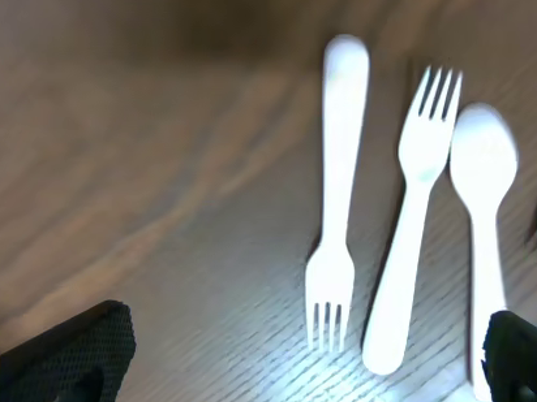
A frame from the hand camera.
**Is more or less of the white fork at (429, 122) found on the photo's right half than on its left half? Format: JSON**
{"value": "more"}

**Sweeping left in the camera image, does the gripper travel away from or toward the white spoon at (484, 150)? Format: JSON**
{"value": "away from"}

